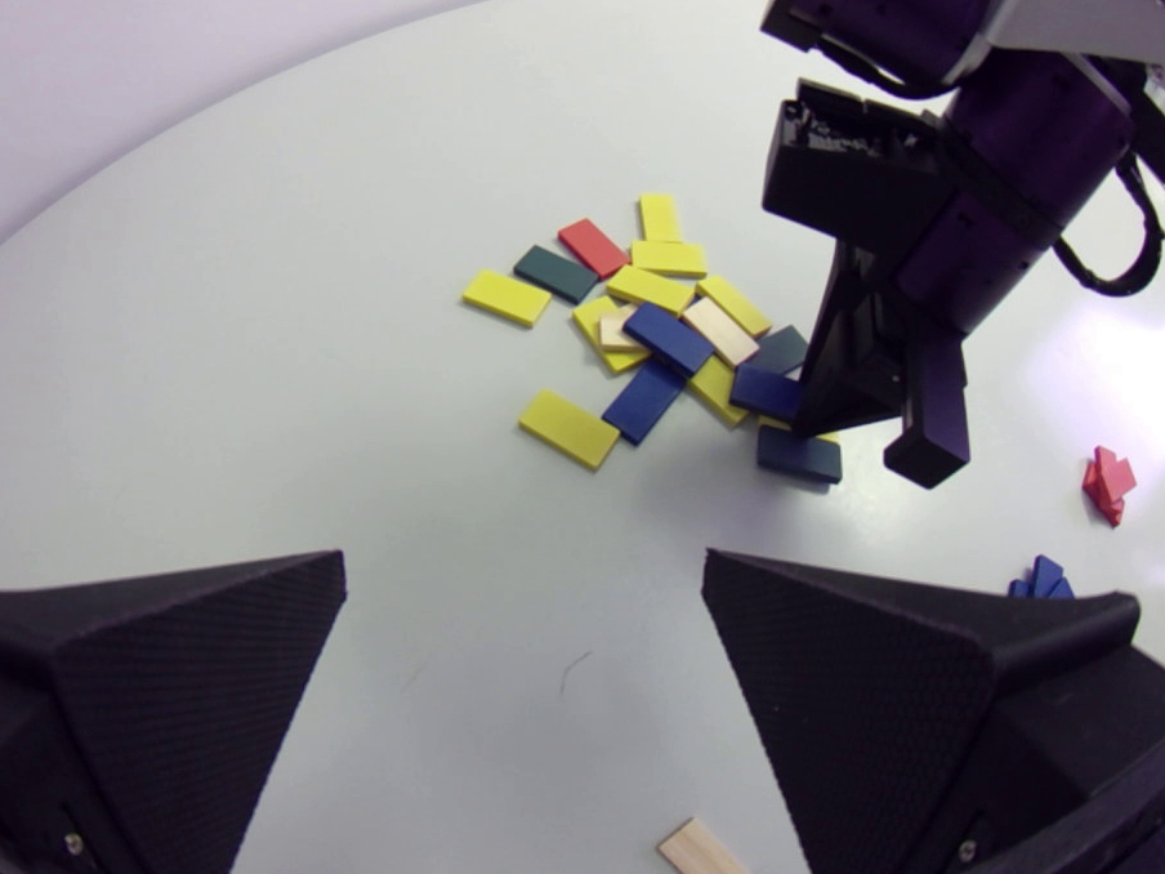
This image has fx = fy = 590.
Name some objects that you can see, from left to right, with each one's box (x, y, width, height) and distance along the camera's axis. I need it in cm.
- yellow block: [463, 269, 87, 58], 29.6 cm
- yellow block: [518, 389, 102, 82], 26.1 cm
- red block: [558, 219, 72, 61], 31.1 cm
- wooden block: [598, 306, 49, 46], 27.7 cm
- blue block: [602, 360, 85, 85], 26.9 cm
- yellow block: [607, 266, 86, 49], 29.5 cm
- blue block: [624, 304, 90, 72], 26.9 cm
- yellow block: [631, 240, 78, 38], 30.6 cm
- yellow block: [639, 193, 44, 49], 32.4 cm
- wooden block: [682, 299, 77, 67], 27.3 cm
- yellow block: [688, 357, 61, 70], 26.8 cm
- yellow block: [697, 276, 75, 60], 28.9 cm
- blue block: [729, 366, 73, 57], 25.7 cm
- blue block: [742, 326, 65, 49], 27.3 cm
- blue block: [756, 425, 87, 58], 24.6 cm

